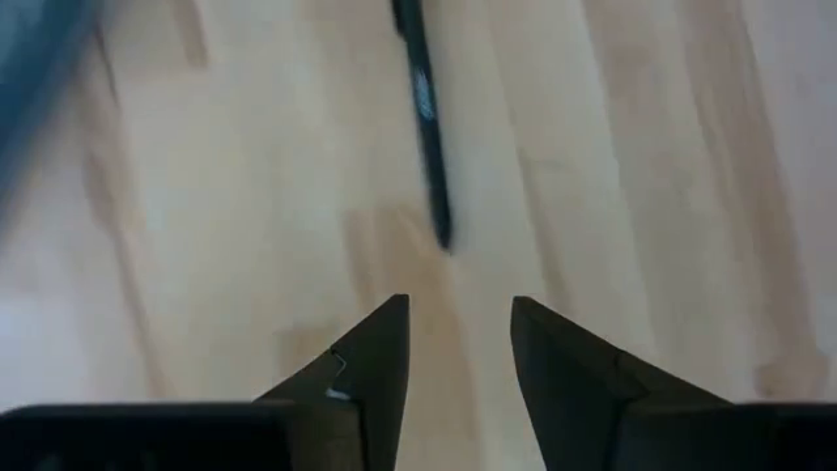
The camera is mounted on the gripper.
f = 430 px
I'm trying to aim at the black pen — tell me the sideways and up/down shift. (in m) Number only. Positive means right and up. -> -0.010, +0.052
The black pen — how far ahead of the fingertips along the approach axis in m? Number only. -> 0.110
